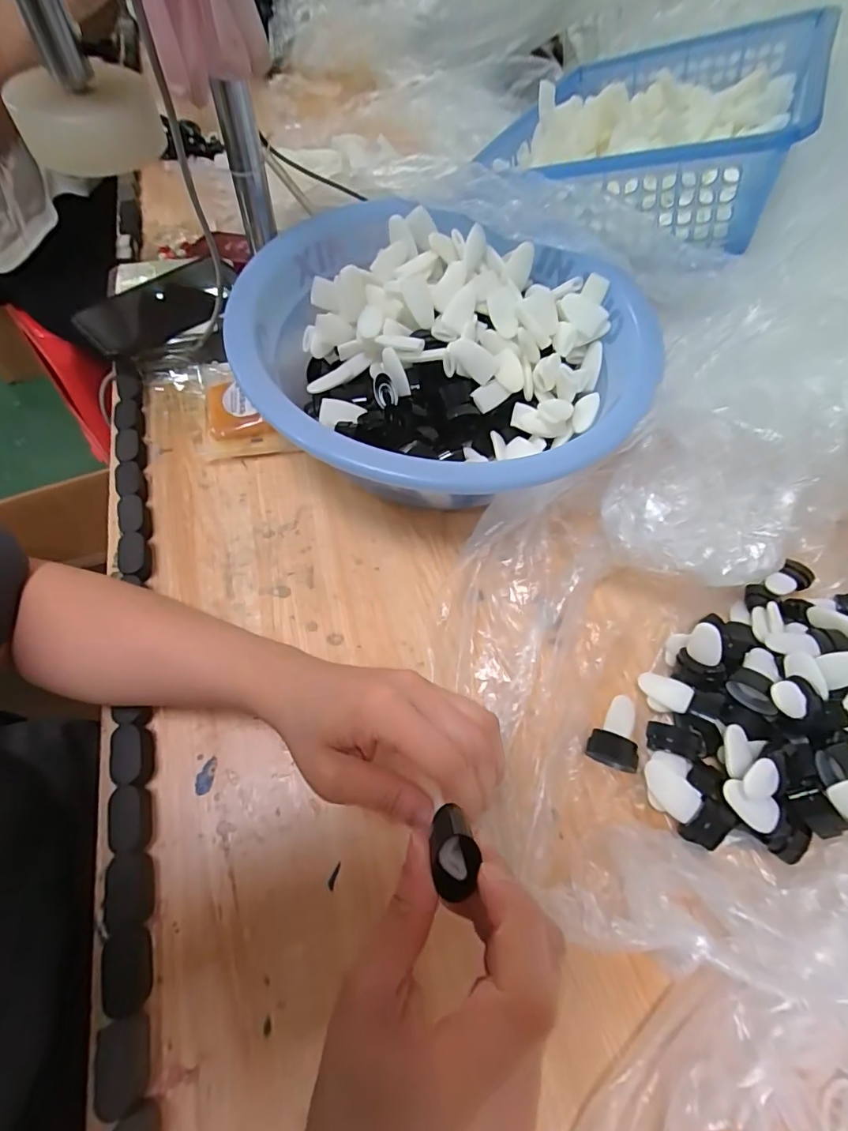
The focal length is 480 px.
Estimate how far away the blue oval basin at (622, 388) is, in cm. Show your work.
Opposite edges: (227, 300), (643, 419)
Physical span ≈ 38.9 cm
Span in the image = √((643 − 227)² + (419 − 300)²) = 433 px
Distance from the camera = focal length × physical span ÷ span in the image = 480 × 38.9 ÷ 433 = 43.1 cm
